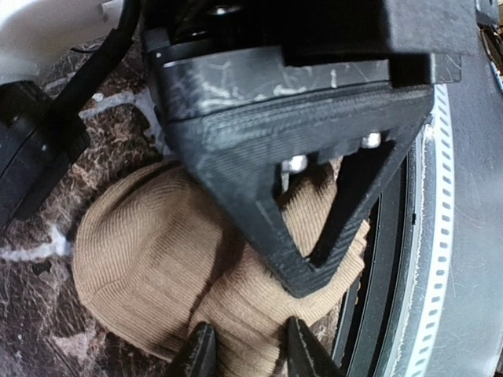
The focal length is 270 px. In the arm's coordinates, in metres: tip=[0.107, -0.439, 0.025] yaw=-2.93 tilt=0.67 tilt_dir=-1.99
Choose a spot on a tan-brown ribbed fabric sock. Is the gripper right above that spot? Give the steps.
Tan-brown ribbed fabric sock: pixel (248, 308)
Spot straight below the gripper: (251, 332)
Offset right in the picture ≈ -0.004 m
Offset up in the picture ≈ 0.013 m
Picture right, in the arm's axes = (cos(yaw), sin(yaw)) = (cos(-2.93), sin(-2.93)) = (-0.978, -0.210)
Picture up, in the arm's axes = (-sin(yaw), cos(yaw)) = (0.210, -0.978)
Move = offset right * picture right + offset up * picture up = -0.004 * (-0.978, -0.210) + 0.013 * (0.210, -0.978) = (0.007, -0.012) m
Goal = tip + move = (0.107, -0.439) + (0.007, -0.012) = (0.114, -0.451) m
Length of the move = sqrt(0.007^2 + (-0.012)^2) = 0.014 m
Lined up (within 0.02 m)? 0.014 < 0.02, so yes
